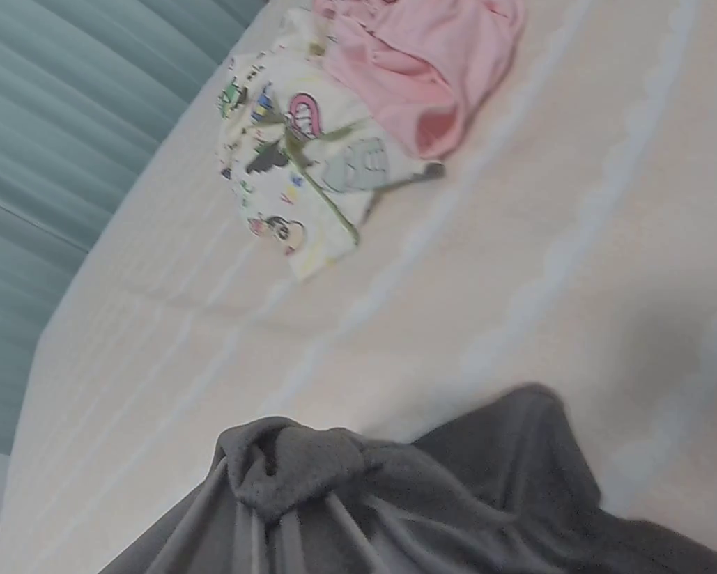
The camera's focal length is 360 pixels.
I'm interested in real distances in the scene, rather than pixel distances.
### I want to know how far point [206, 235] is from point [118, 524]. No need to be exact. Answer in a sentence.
That's roughly 33 centimeters.

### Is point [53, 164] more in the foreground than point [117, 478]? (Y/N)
N

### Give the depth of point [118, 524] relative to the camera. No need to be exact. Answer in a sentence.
I'd say 25 centimeters.

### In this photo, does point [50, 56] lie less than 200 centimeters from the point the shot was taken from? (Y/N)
Y

